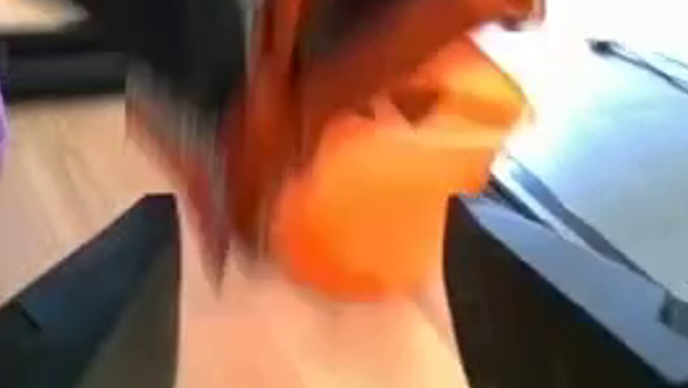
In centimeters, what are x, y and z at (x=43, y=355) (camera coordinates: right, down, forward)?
(-2.3, 1.2, 6.5)

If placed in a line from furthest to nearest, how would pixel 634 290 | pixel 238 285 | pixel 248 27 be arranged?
1. pixel 238 285
2. pixel 248 27
3. pixel 634 290

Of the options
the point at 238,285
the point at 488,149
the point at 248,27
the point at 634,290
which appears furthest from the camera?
the point at 238,285

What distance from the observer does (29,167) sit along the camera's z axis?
0.493 meters

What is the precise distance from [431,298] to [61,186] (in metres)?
0.223

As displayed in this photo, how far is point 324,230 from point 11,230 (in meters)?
0.169

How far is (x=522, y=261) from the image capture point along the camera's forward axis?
0.287 feet

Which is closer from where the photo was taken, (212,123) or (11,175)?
(212,123)

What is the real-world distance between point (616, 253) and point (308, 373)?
6.345 feet

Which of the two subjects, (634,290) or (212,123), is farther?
(212,123)

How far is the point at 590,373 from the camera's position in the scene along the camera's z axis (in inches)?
2.98

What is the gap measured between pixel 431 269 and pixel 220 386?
157 millimetres

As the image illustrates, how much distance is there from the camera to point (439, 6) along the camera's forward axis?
0.104 metres

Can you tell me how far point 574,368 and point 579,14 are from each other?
366.7cm

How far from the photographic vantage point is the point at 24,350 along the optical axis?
0.065 meters

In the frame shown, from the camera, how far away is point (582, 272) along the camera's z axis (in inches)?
3.39

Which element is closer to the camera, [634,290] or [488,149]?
[634,290]

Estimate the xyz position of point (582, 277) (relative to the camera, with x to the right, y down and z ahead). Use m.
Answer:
(0.022, 0.008, 0.085)

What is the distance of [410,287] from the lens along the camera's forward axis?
0.498m

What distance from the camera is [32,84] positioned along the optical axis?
1.781 feet

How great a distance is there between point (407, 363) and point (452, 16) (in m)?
0.366

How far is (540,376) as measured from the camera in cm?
8.5

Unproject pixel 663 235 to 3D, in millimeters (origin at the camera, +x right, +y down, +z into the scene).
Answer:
(825, 99, 2355)
